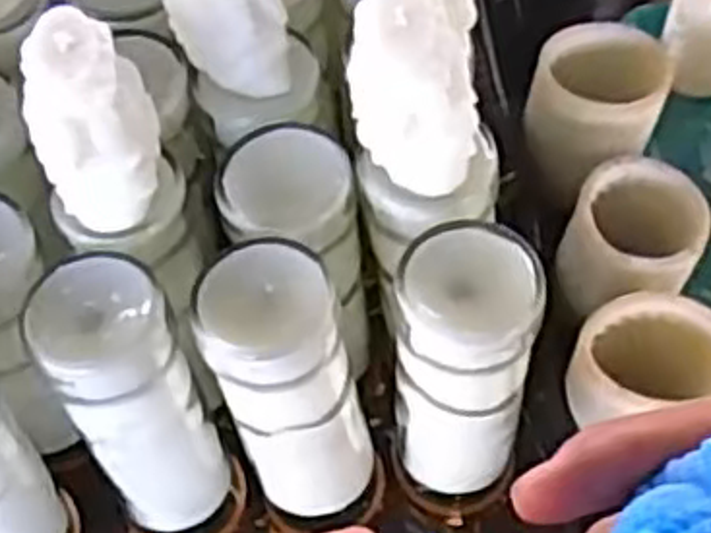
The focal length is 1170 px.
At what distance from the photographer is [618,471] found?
24.1cm

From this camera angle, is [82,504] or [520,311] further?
[82,504]

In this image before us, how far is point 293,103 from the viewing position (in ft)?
2.007

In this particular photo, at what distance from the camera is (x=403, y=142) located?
0.523 meters

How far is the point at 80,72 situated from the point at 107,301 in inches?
4.26

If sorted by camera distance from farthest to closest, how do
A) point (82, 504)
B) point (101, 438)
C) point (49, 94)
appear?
point (82, 504) > point (101, 438) > point (49, 94)

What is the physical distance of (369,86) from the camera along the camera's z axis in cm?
51.7

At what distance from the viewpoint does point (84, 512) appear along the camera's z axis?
67.8 centimetres

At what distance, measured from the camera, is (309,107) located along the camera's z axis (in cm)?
62.2

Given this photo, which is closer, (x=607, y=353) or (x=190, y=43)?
(x=190, y=43)

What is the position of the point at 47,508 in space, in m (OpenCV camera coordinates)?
(-0.168, 0.132, 0.635)

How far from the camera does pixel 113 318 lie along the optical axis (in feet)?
1.749

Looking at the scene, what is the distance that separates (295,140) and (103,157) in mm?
106

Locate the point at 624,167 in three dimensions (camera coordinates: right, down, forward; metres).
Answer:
(0.169, -0.062, 0.746)

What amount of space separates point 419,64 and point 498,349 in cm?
13.6

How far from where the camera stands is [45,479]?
2.080 feet

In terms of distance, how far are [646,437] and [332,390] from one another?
34.6cm

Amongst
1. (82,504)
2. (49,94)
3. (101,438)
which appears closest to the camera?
(49,94)

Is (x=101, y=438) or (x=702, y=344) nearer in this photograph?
(x=101, y=438)

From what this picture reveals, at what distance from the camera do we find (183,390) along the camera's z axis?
0.581 metres

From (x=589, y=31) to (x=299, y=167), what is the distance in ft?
0.981

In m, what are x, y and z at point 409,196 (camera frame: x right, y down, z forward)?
(0.026, -0.033, 0.563)

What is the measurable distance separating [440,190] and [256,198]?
9.0 cm
